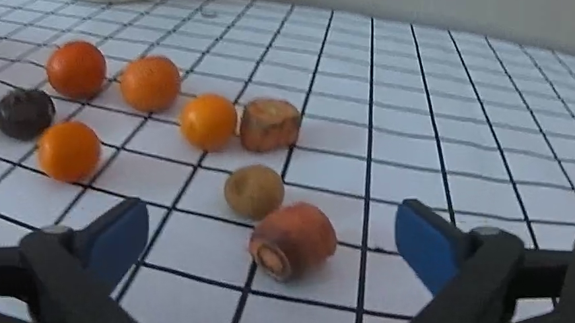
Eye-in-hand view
[request] If the dark wrinkly fruit @ [24, 115] were moved to the other side of the orange @ [148, 83], which way would it travel in the picture, left or right?
[reply] Right
[request] After a horizontal flip of the picture, would the dark wrinkly fruit @ [24, 115] sit further to the right or left than the orange @ [148, 83]?
[reply] Right
